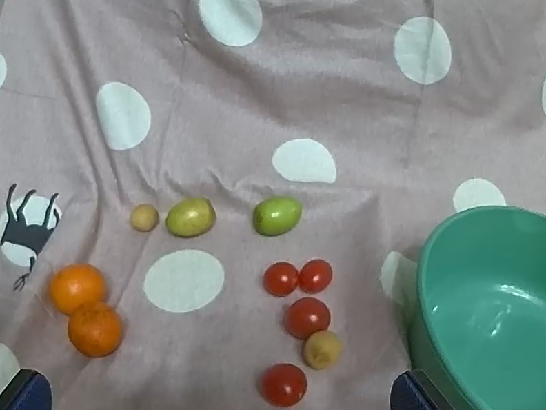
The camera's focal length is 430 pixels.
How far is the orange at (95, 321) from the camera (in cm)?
31.5
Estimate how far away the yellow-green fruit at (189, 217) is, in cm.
38.8
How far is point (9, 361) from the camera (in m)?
0.273
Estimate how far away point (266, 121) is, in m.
0.434
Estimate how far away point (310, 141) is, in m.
0.436
